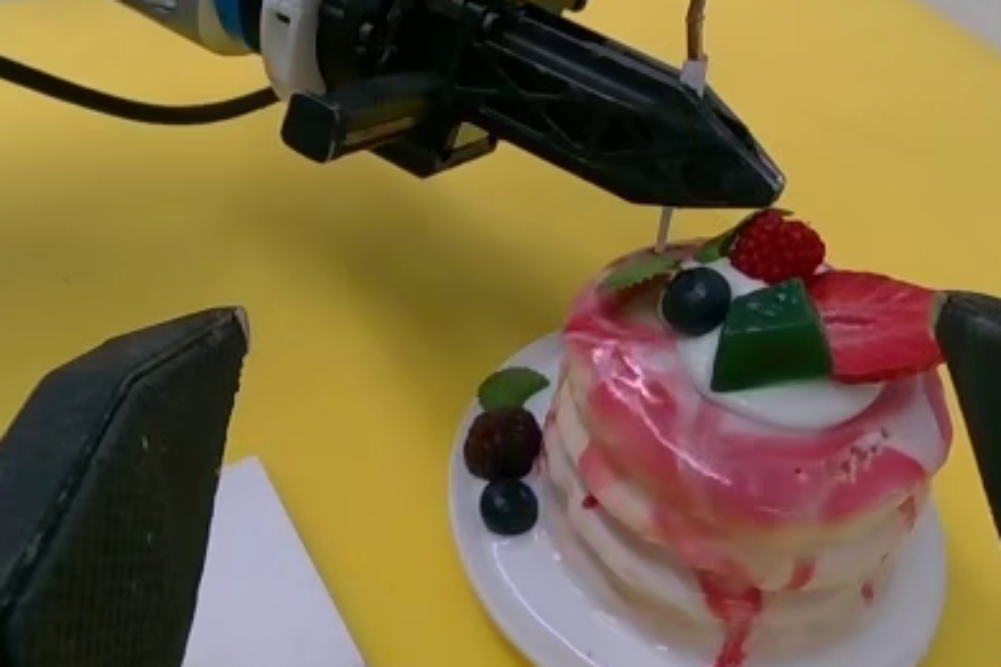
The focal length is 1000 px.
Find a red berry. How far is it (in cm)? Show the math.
Position in the image: (778, 245)
Opposite edges: (739, 230), (817, 269)
Span in the image = sqrt((817 - 739)^2 + (269 - 230)^2) = 87 px
Real span ≈ 1.8 cm
Distance = focal length * real span / span in the image = 1000 * 1.8 / 87 = 20.7 cm
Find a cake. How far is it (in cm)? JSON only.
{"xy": [750, 423], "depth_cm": 19.4}
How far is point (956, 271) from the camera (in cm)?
34.6
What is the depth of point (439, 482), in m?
0.263
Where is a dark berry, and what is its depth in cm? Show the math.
Position in the image: (699, 294)
Opposite edges: (663, 301), (729, 301)
Span in the image = 729 - 663 = 66 px
Real span ≈ 1.4 cm
Distance = focal length * real span / span in the image = 1000 * 1.4 / 66 = 21.2 cm
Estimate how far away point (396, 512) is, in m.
0.255
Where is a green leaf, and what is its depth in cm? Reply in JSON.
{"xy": [513, 385], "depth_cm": 26.9}
